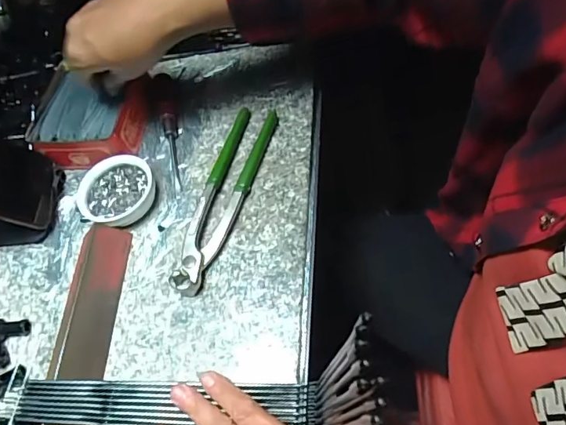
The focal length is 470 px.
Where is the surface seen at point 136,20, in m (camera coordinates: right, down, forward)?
(-0.121, -0.159, 0.384)

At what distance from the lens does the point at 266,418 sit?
12.21 inches

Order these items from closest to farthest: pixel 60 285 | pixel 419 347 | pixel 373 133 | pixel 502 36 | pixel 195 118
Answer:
pixel 502 36, pixel 60 285, pixel 195 118, pixel 419 347, pixel 373 133

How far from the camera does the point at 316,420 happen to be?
1.092 ft

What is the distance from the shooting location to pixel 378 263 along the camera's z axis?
25.32 inches

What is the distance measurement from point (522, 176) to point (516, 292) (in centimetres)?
7.1

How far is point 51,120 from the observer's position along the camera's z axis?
18.73 inches

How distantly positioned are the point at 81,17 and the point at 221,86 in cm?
16.6

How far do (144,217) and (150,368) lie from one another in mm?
143

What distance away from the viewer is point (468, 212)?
523 mm

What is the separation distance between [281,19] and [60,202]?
0.929 ft

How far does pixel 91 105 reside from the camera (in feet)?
1.56

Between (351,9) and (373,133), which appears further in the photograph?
(373,133)

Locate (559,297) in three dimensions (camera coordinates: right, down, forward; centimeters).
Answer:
(15.3, 4.7, 26.5)

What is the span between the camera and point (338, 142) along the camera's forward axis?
923 mm

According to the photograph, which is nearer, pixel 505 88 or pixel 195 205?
pixel 505 88

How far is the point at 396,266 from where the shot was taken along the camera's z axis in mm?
637

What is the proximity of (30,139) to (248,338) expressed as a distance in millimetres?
301

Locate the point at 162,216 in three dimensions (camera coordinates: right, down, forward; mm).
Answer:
(-115, 3, 443)

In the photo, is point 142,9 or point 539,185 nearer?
point 539,185

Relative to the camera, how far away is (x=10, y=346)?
39.9 cm

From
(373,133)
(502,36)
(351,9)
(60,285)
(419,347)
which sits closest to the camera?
(502,36)

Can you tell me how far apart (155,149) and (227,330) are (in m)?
0.22
